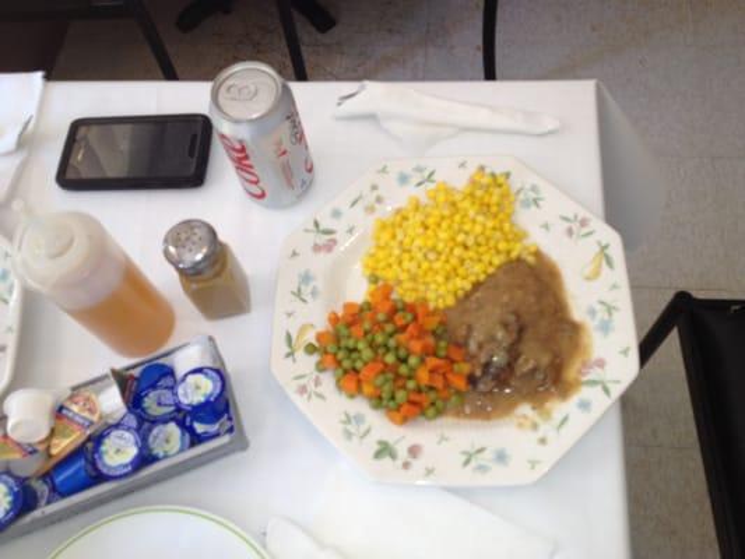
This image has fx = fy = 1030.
Which is physically bigger? the black smartphone or the folded white napkin at pixel 435,115
Answer: Going with the folded white napkin.
which one is more distant the white plate at pixel 453,439 or the black smartphone
Answer: My answer is the black smartphone.
Figure out the length of the red and silver soda can at pixel 262,133.
Answer: My estimate is 10.7 centimeters.
Do you know how wide the white plate at pixel 453,439 is?
Answer: Somewhere near 26.4 centimeters.
I'm curious how wide the folded white napkin at pixel 435,115 is.
Answer: My estimate is 4.0 centimeters.
